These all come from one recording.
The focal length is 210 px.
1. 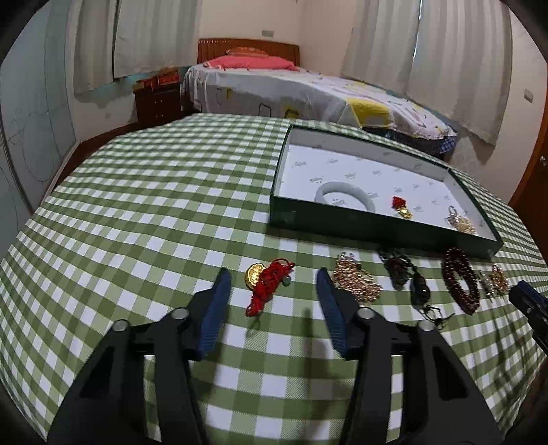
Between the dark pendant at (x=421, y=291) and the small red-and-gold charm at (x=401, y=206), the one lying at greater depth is the small red-and-gold charm.
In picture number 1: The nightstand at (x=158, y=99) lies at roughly 1526 millimetres from the camera.
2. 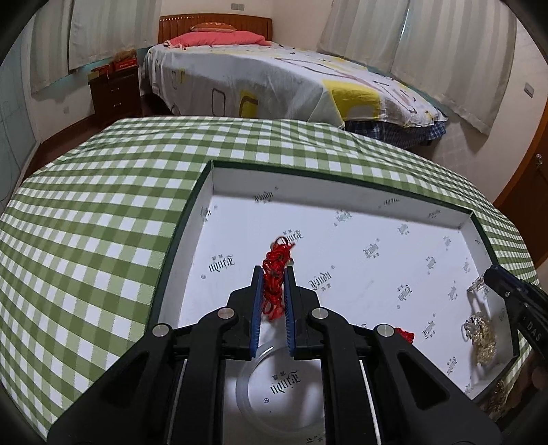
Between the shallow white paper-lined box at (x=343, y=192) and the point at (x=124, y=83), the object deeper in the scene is the point at (x=124, y=83).
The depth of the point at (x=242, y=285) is 139 millimetres.
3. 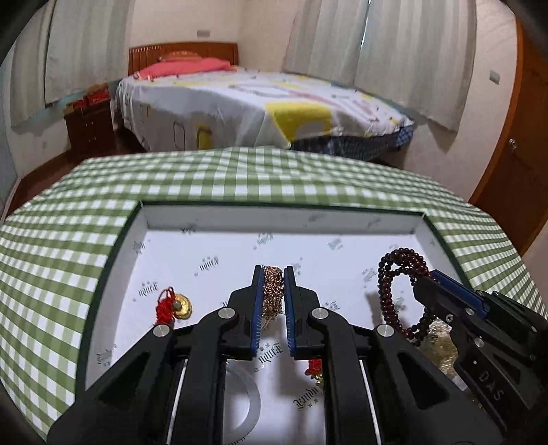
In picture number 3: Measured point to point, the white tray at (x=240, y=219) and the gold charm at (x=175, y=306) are 102 millimetres apart.
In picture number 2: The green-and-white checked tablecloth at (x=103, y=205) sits 163 millimetres from the camera.
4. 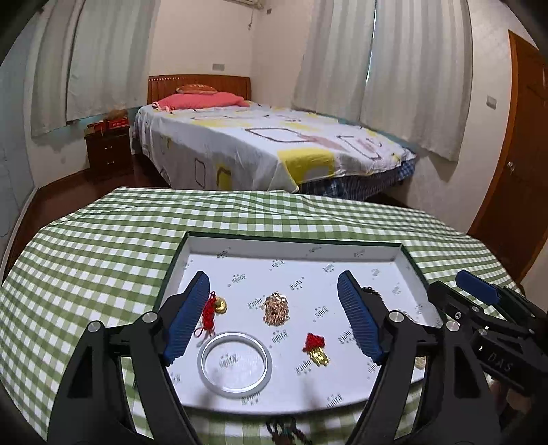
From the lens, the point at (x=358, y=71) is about 1364 millimetres away.
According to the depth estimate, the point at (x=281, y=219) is 369 millimetres from the camera.
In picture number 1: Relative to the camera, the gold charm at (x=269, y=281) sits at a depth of 143 millimetres.
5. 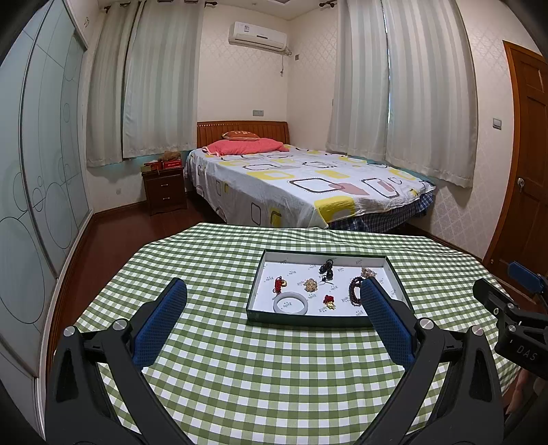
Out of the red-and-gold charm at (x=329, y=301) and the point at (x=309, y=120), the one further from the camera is the point at (x=309, y=120).
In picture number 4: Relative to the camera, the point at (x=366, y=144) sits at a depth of 1066 millimetres.
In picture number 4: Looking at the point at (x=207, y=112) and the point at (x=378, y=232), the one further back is the point at (x=207, y=112).
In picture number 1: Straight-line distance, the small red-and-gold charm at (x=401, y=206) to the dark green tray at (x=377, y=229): 92 millimetres.
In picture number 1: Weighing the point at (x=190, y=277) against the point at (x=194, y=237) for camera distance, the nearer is the point at (x=190, y=277).
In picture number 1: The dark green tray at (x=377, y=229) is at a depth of 178 millimetres.
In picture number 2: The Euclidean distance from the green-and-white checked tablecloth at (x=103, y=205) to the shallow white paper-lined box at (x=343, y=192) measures 240 millimetres.
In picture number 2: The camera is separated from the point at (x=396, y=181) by 241 millimetres.
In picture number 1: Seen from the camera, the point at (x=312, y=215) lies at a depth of 179 millimetres.
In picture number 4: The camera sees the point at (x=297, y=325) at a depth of 212 millimetres.
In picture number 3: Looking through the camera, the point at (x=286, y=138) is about 416 millimetres away.
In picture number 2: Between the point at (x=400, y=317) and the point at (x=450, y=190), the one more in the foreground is the point at (x=400, y=317).
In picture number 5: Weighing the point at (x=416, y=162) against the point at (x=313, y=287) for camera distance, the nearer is the point at (x=313, y=287).
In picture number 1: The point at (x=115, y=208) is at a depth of 196 millimetres.
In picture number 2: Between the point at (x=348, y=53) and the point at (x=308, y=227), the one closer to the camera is the point at (x=308, y=227).
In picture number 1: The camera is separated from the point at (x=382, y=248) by 184 millimetres.
